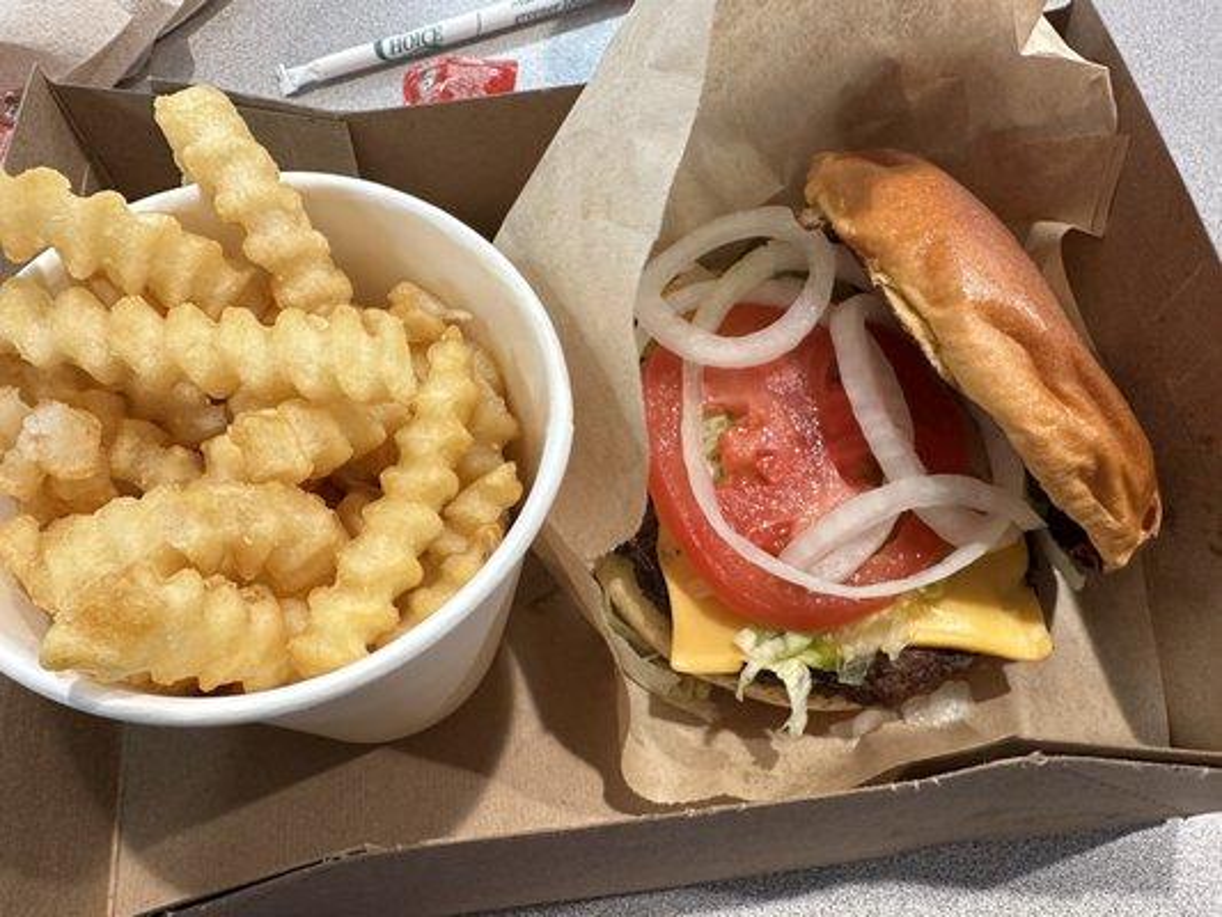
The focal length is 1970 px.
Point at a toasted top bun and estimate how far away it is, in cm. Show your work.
Position in the image: (996, 333)
Edges: (849, 154), (1152, 535)
Size in pixels = sqrt((1152 - 849)^2 + (535 - 154)^2) = 487 px
True size ≈ 10.3 cm
Depth = focal length * true size / size in pixels = 1970 * 10.3 / 487 = 41.7 cm
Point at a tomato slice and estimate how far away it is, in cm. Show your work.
Position in the image: (792, 466)
Edges: (649, 487), (970, 441)
Size in pixels = sqrt((970 - 649)^2 + (487 - 441)^2) = 324 px
True size ≈ 7.3 cm
Depth = focal length * true size / size in pixels = 1970 * 7.3 / 324 = 44.4 cm
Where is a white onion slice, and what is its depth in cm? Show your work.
Position in the image: (805, 578)
Edges: (686, 455), (993, 546)
Size in pixels = sqrt((993 - 686)^2 + (546 - 455)^2) = 320 px
True size ≈ 7.2 cm
Depth = focal length * true size / size in pixels = 1970 * 7.2 / 320 = 44.3 cm
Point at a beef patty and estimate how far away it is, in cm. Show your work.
Position in the image: (881, 672)
Edges: (620, 553), (936, 686)
Size in pixels = sqrt((936 - 620)^2 + (686 - 553)^2) = 343 px
True size ≈ 7.8 cm
Depth = focal length * true size / size in pixels = 1970 * 7.8 / 343 = 44.8 cm
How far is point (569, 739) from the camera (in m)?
0.460
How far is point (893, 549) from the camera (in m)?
0.443
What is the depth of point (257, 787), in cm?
45.2
